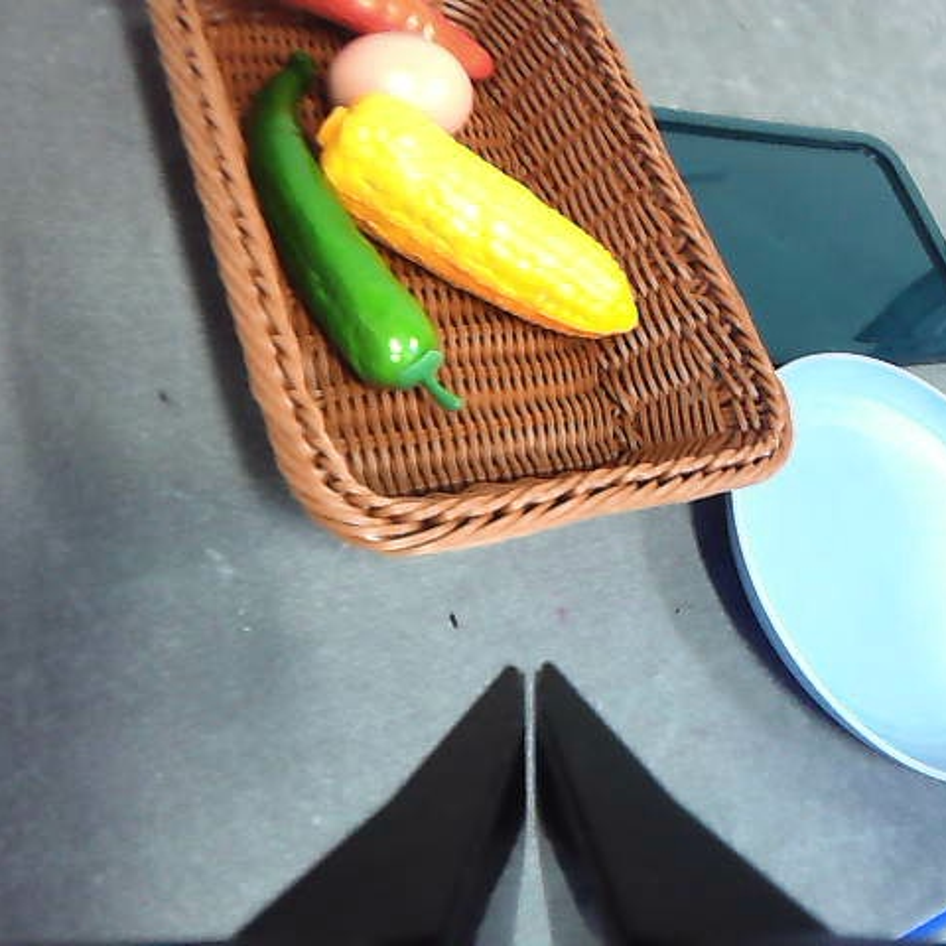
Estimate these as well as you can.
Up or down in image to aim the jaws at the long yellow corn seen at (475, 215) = up
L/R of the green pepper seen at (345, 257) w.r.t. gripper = left
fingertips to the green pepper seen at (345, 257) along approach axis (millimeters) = 210
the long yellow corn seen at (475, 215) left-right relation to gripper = left
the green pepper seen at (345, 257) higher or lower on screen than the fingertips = higher
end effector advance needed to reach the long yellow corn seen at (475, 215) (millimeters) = 236
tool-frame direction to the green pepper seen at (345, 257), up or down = up
